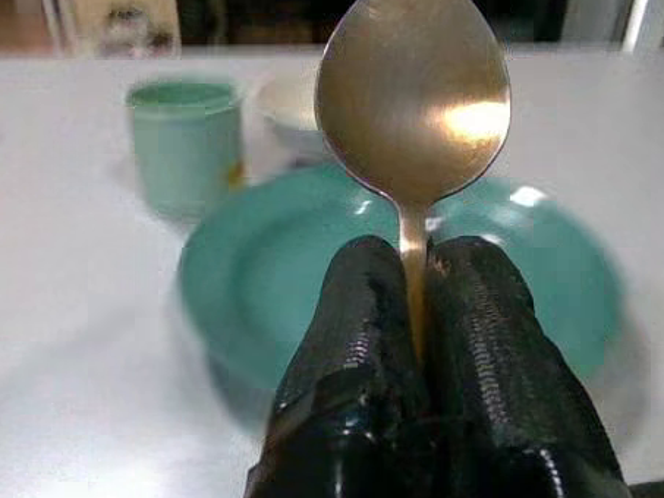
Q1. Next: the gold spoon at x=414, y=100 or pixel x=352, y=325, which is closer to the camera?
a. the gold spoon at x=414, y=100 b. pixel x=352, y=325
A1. b

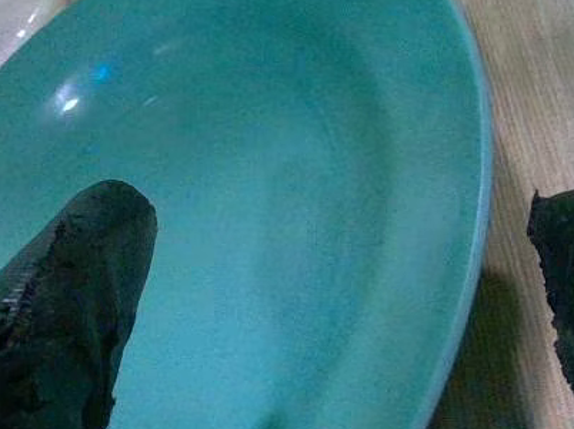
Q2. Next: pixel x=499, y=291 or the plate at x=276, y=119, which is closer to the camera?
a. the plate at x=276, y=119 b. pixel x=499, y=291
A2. b

